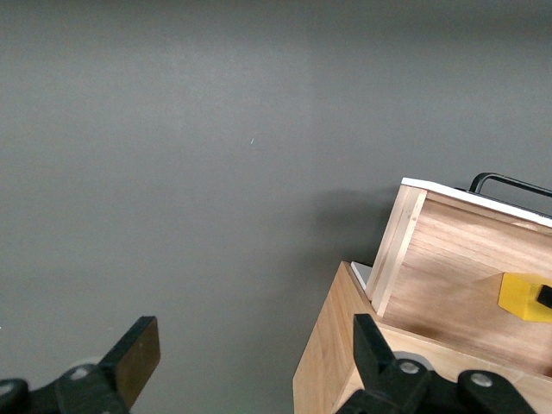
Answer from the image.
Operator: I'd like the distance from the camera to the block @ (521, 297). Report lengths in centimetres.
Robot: about 42.6 cm
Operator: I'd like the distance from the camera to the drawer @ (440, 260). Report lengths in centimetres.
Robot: about 45.4 cm
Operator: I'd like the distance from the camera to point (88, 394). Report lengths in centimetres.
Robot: about 9.3 cm
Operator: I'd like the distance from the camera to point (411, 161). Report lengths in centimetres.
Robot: about 54.8 cm
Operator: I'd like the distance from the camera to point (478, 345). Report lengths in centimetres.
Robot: about 47.9 cm
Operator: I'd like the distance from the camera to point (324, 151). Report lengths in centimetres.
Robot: about 54.6 cm
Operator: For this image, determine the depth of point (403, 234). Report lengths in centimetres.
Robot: about 39.9 cm
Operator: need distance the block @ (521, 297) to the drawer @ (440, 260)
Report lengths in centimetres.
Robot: about 10.5 cm
